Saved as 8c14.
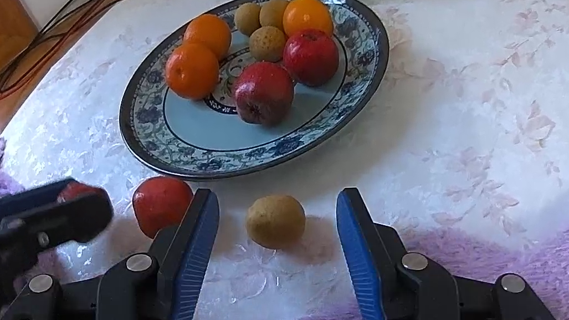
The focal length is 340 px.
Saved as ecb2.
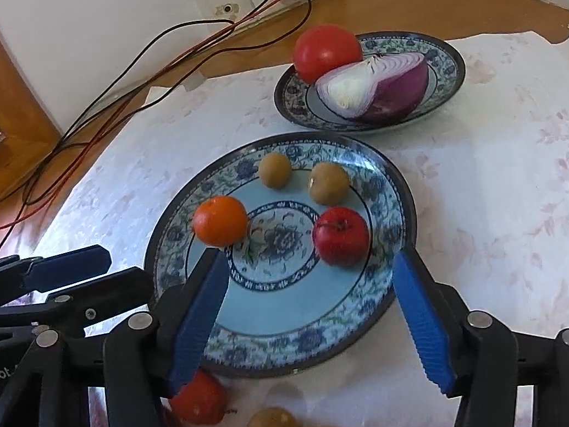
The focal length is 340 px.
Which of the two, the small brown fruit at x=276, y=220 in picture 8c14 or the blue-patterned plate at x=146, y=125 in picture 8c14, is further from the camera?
The blue-patterned plate is deeper.
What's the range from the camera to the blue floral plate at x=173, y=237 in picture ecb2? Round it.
That's 22 centimeters.
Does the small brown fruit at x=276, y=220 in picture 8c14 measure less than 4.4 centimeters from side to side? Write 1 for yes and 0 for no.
1
